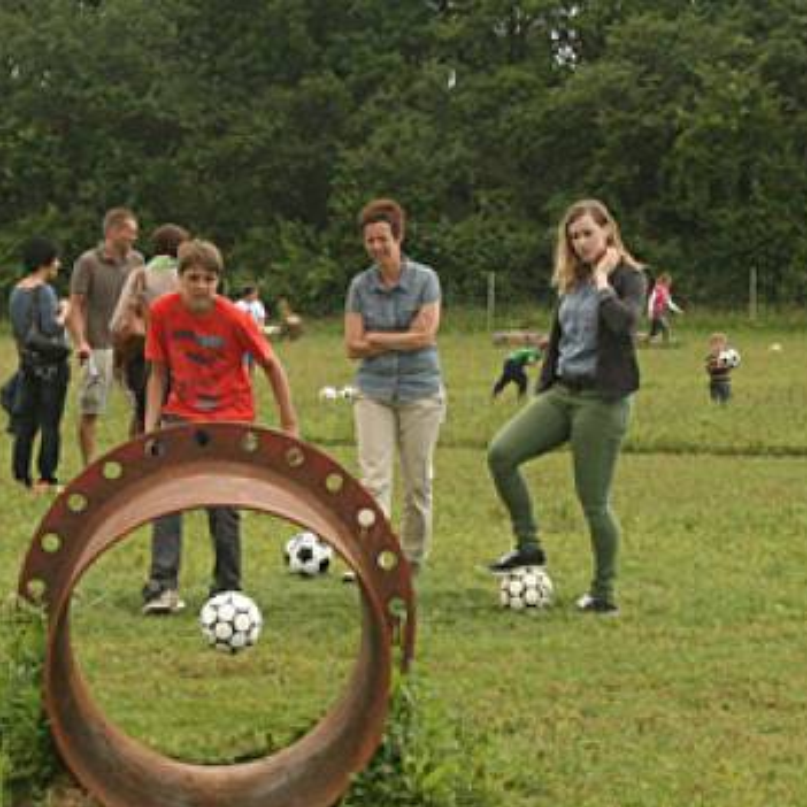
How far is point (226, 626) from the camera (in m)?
9.719
